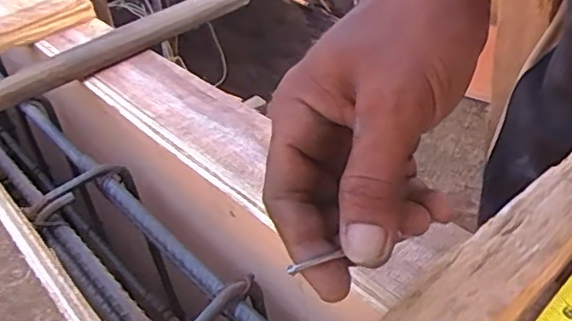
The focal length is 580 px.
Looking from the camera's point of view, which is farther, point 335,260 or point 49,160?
point 49,160

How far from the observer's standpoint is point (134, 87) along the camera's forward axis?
0.452m

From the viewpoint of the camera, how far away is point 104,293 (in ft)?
1.171

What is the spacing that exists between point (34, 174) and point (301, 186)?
596mm

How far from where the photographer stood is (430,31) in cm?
21.0

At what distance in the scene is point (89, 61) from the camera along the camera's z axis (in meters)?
0.467

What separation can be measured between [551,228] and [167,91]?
28.7 cm

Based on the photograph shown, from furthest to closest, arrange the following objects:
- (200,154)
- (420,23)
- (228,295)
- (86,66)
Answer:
(86,66) > (200,154) > (228,295) > (420,23)

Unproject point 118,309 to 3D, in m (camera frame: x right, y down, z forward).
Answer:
(-0.098, 0.087, 0.346)

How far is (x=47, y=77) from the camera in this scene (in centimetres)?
44.2

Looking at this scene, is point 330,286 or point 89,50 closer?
point 330,286

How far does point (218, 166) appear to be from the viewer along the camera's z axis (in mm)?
362

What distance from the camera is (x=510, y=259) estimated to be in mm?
255

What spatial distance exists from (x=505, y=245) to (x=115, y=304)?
0.726ft

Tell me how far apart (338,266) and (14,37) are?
17.11 inches

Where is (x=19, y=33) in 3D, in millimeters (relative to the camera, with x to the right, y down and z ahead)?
(-251, -120, 529)

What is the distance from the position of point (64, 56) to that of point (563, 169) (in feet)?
1.202

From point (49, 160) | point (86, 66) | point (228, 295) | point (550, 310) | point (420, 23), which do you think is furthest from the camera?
point (49, 160)

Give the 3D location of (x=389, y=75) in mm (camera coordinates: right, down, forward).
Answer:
(37, -31, 209)

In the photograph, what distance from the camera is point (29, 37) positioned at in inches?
21.09

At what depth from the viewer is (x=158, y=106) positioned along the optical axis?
426 mm

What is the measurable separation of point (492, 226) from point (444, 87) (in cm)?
9.4
